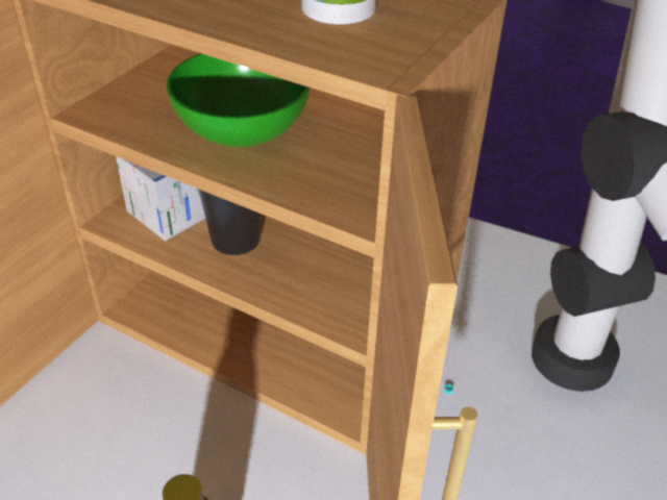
Q1. The spot at pixel 467,410 is how far from the camera?
A1. About 0.488 m from the camera.

Q2. What is the distance between the camera and the bowl at pixel 233,98?
A2. It's about 0.736 m away.

Q3. How far back is the spot at pixel 258,284 relative to the spot at pixel 589,142, as seen by the camera?
A3. Around 0.114 m deeper.

Q4. What distance separates the spot at pixel 598,345 from the camera?
A4. The depth is 0.826 m.

